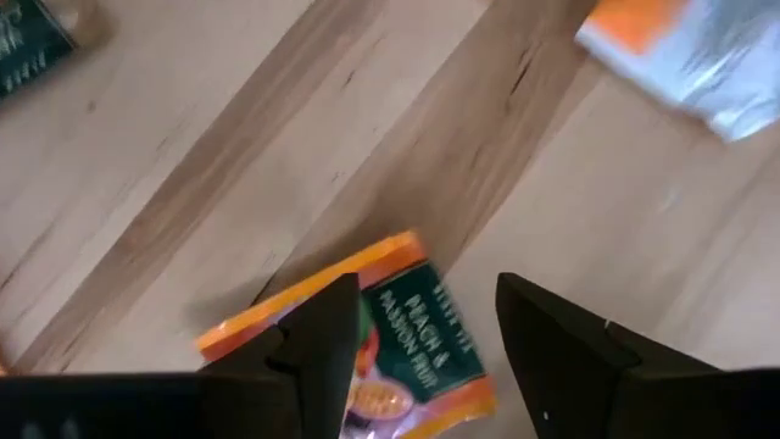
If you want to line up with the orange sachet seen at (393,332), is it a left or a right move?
left

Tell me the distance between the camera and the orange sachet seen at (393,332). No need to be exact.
around 5 inches

